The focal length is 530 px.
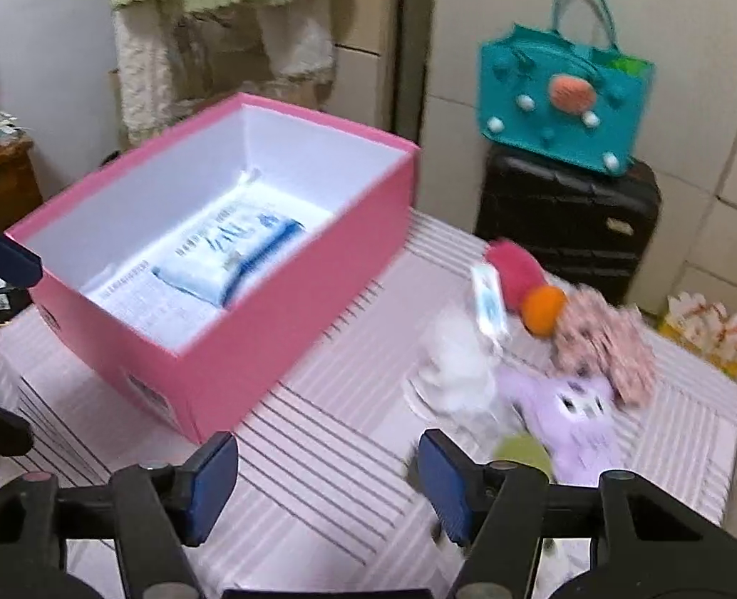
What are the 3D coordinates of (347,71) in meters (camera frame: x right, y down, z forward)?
(-0.047, -0.600, 1.311)

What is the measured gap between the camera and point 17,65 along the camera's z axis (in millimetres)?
1132

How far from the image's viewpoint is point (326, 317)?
0.404 meters

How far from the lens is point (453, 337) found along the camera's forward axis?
14.00 inches

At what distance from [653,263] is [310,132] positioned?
0.967 metres

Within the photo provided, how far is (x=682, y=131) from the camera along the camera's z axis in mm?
902

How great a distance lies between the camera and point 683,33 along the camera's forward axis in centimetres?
78.1

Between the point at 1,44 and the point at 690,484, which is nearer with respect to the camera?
the point at 690,484

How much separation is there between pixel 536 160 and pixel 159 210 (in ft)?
2.278

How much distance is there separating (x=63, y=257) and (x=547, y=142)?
0.807 m

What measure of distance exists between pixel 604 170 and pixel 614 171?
0.018 meters

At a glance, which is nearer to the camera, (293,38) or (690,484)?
(690,484)

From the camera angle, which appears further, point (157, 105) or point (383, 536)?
point (157, 105)

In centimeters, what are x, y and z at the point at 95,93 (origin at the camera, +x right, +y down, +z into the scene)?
(-82.7, -64.9, 139.9)

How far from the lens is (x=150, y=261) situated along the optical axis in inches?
18.09

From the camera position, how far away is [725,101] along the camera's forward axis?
0.816 metres

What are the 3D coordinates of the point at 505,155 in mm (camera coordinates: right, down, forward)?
(253, -263, 930)

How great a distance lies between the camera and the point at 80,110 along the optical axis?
1387mm

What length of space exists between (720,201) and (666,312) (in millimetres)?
308

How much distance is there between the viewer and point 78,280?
1.320ft

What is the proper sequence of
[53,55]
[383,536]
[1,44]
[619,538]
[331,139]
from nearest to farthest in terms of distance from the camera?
[619,538]
[383,536]
[331,139]
[1,44]
[53,55]

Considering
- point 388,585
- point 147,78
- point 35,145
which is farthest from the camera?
point 35,145

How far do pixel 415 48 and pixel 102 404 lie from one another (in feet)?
3.661
